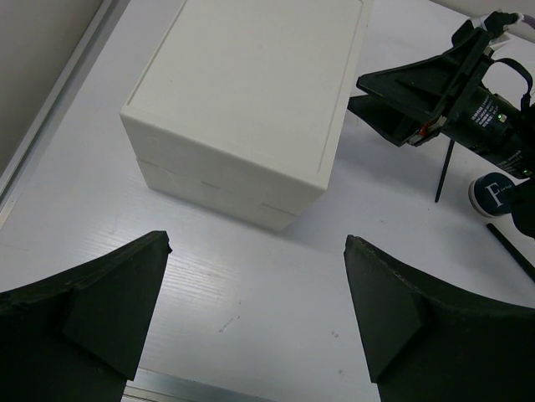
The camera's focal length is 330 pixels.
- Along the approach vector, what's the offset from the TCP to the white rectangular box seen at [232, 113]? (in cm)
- 13.8 centimeters.
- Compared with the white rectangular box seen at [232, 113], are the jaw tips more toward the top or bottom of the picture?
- Bottom.
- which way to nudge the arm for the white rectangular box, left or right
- Left.
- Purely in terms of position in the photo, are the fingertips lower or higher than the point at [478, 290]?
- Higher.
